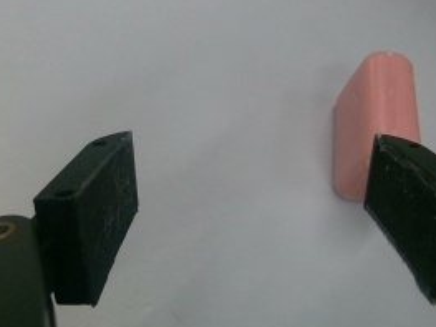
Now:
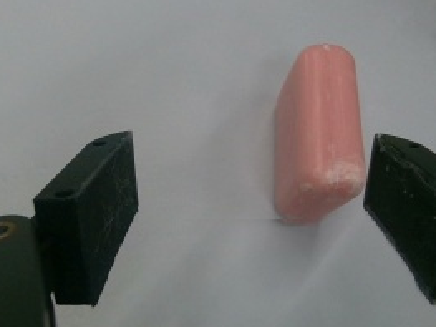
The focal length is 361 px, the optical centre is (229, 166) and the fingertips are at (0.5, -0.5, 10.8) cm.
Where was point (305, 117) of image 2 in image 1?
[370, 108]
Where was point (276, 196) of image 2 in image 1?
[334, 179]
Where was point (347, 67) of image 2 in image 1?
[407, 71]
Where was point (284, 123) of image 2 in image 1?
[347, 115]
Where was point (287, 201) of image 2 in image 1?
[346, 182]
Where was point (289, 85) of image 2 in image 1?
[353, 84]
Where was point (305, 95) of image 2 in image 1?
[371, 90]
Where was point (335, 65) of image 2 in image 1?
[397, 68]
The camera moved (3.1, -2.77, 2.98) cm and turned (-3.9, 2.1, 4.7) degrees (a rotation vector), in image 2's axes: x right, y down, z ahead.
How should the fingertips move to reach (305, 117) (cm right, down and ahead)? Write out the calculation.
Match in image 1: (370, 108)
Lens distortion: small
Without the rotation = (370, 108) rotated by (3.9, -2.1, -4.7) degrees = (351, 73)
Shift in x = 351 − 305 = 46 px
Pixels from centre = 351 − 229 = 122 px
Depth = (focal length × move right − pixels from centre × move ahead) ÷ shift = (361 × 3.1 − 122 × 2.98) ÷ 46 = (1119.1 − 363.56) ÷ 46 = 755.54 ÷ 46 = 16.4 cm
Right of the camera = (x − centre x) × depth ÷ focal length = (305 − 229) × 16.4 ÷ 361 = 3.5 cm
Down from the camera = (y − centre y) × depth ÷ focal length = (117 − 166) × 16.4 ÷ 361 = -2.2 cm
From the fingertips = (right, down, depth) − fingertips = (3.5, -2.2, 16.4) − (0.5, -0.5, 10.8) = (3.0, -1.7, 5.6) cm
Is that point where the fingertips would close? no
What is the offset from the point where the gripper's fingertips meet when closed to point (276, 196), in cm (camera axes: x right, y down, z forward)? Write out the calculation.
Match in image 1: (334, 179)
Lens distortion: small
Without the rotation = (334, 179) rotated by (3.9, -2.1, -4.7) degrees = (320, 146)
Shift in y = 146 − 196 = -50 px
Pixels from centre = 146 − 166 = -20 px
Depth = (focal length × move down − pixels from centre × move ahead) ÷ shift = (361 × (-2.77) − (-20) × 2.98) ÷ (-50) = (-999.97 − (-59.6)) ÷ (-50) = -940.37 ÷ (-50) = 18.8 cm
Right of the camera = (x − centre x) × depth ÷ focal length = (276 − 229) × 18.8 ÷ 361 = 2.4 cm
Down from the camera = (y − centre y) × depth ÷ focal length = (196 − 166) × 18.8 ÷ 361 = 1.6 cm
From the fingertips = (right, down, depth) − fingertips = (2.4, 1.6, 18.8) − (0.5, -0.5, 10.8) = (1.9, 2.1, 8.0) cm
Is that point where the fingertips would close? no
